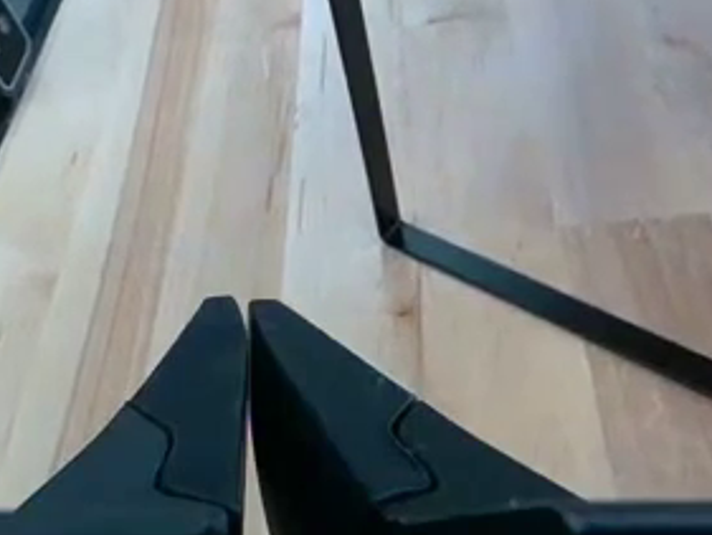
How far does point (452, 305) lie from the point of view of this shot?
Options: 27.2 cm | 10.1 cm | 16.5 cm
27.2 cm
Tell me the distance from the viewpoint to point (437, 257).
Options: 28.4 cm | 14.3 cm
28.4 cm
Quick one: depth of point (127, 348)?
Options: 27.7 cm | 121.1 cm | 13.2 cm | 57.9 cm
27.7 cm
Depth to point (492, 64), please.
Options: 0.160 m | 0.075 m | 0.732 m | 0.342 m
0.342 m
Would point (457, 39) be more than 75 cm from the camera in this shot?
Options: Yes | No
No
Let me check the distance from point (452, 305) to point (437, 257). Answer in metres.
0.020 m.
